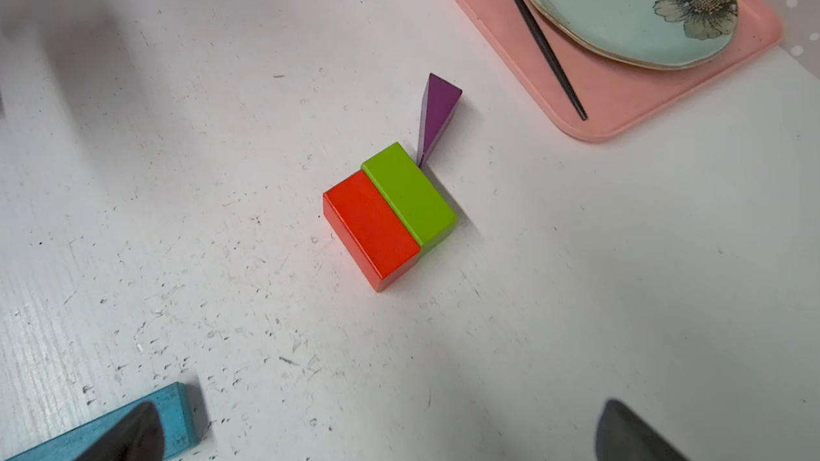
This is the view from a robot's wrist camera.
<question>How far should the end effector advance along its axis to be level with the pink tray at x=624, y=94? Roughly is fine. Reply in plain English.</question>
<answer>Something like 28 centimeters.</answer>
<question>Determine if the pink tray is positioned left of the end effector. (Y/N)</question>
<answer>N.</answer>
